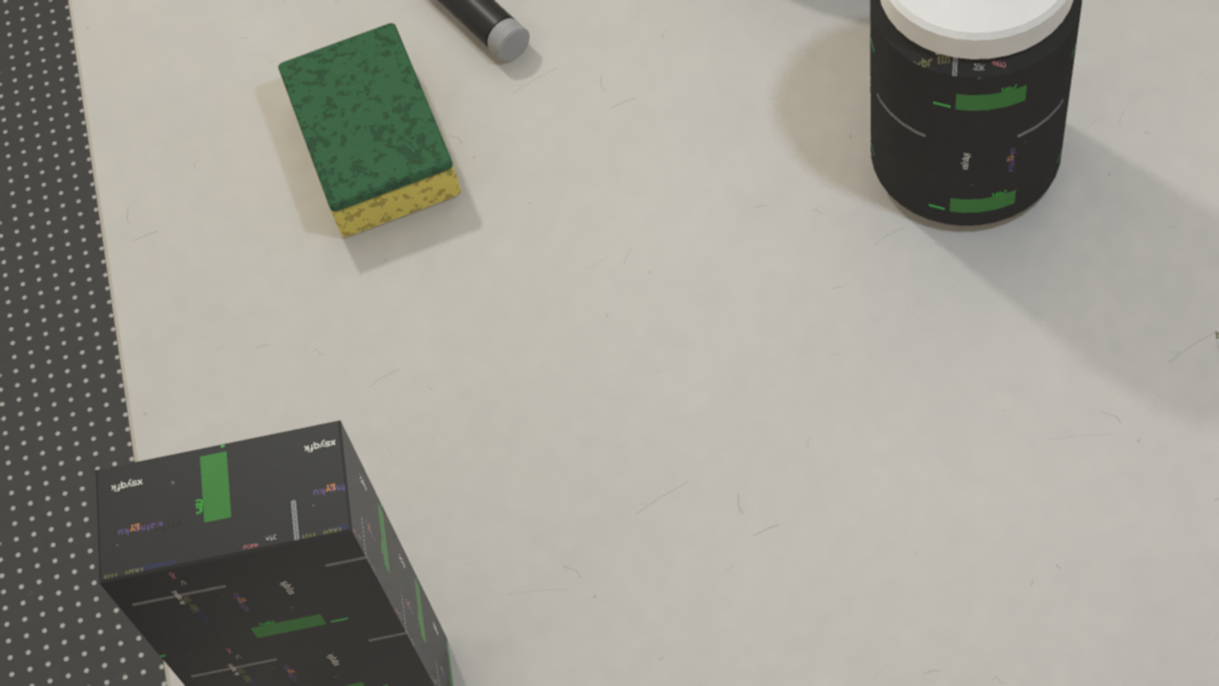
I want to know how far the sponge @ (x=369, y=130) is from point (x=275, y=676).
=> 28.4 centimeters
Kindly provide the distance between point (x=335, y=60) and the box @ (x=267, y=566).
=> 34.8 centimeters
point (x=913, y=655) further than 60 centimeters from cam
Return a boolean.
=> True
Say how far point (x=913, y=655) is from point (x=156, y=662).
=> 96.3 centimeters
Camera-to-sponge @ (x=369, y=130) range?
=> 87.0 centimeters
Which object lies further away from the lens, point (x=156, y=662) or point (x=275, y=676)?
=> Point (x=156, y=662)
